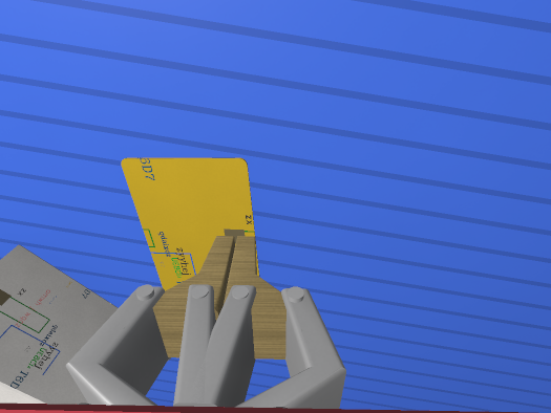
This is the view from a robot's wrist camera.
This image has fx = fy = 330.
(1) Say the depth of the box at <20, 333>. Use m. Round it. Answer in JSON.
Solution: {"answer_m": 0.15}
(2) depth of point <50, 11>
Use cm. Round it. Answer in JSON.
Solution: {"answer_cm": 12}
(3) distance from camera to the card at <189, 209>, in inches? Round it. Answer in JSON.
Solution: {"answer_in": 6}
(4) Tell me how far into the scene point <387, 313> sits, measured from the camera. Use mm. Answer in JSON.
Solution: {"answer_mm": 174}
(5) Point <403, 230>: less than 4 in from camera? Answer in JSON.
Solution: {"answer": false}
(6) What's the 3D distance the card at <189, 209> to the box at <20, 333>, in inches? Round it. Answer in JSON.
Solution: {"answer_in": 4}
